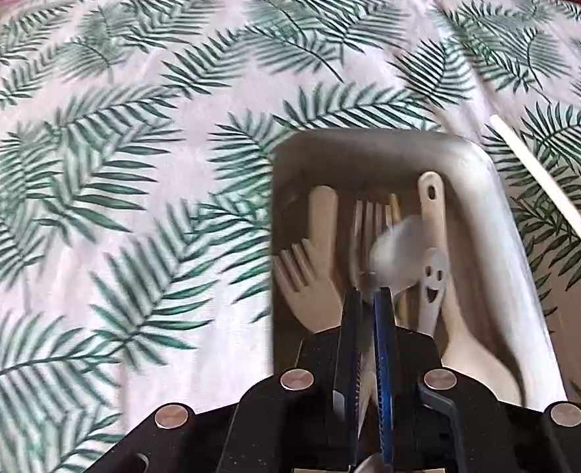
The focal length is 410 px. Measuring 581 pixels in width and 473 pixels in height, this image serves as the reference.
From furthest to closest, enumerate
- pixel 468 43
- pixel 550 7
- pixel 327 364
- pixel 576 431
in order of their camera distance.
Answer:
1. pixel 550 7
2. pixel 468 43
3. pixel 327 364
4. pixel 576 431

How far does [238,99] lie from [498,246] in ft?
0.723

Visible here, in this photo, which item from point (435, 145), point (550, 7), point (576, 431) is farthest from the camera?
point (550, 7)

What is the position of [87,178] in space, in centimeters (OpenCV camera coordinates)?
(-14.9, -3.7, 26.6)

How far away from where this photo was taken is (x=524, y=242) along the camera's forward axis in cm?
23.5

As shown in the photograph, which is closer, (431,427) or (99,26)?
(431,427)

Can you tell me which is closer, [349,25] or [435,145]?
[435,145]

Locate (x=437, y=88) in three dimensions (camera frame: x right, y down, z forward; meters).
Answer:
(0.125, -0.128, 0.318)

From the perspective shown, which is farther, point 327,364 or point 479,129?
point 479,129

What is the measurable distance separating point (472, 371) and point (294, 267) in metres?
0.101

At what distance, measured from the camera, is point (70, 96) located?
1.034 ft

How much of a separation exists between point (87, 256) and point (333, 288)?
0.507 ft

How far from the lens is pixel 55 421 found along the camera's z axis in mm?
181

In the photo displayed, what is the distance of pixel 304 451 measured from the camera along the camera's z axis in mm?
73

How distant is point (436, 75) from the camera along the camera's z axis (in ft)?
1.075

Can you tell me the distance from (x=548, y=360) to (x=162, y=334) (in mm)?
192

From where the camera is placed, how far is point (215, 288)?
0.739 feet

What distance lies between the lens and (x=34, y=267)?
0.229 metres

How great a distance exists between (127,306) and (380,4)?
400 millimetres

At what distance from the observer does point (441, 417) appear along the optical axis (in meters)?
0.074

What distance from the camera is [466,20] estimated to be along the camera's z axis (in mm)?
391

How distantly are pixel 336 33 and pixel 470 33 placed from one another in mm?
156

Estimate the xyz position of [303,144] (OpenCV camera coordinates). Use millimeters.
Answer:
(6, -49, 214)
